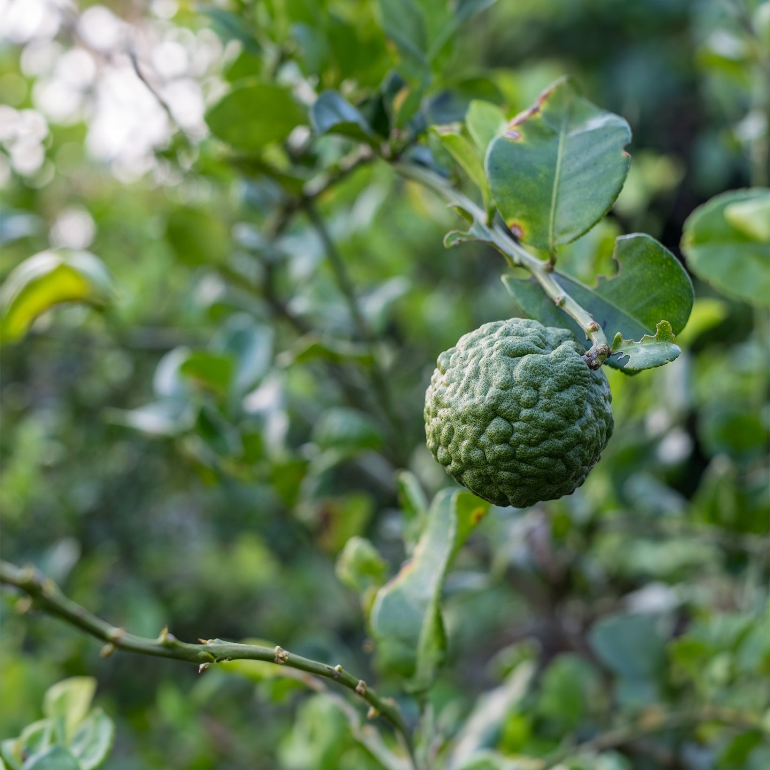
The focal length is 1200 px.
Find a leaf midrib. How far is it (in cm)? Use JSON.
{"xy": [556, 178], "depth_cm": 38.3}
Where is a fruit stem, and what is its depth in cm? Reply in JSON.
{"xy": [515, 259], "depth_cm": 37.8}
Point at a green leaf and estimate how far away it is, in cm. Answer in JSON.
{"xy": [423, 592], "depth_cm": 44.1}
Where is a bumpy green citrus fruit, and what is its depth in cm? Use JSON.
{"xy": [517, 412], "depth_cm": 34.6}
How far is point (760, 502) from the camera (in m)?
0.637
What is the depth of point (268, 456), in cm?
61.5
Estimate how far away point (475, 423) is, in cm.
34.8
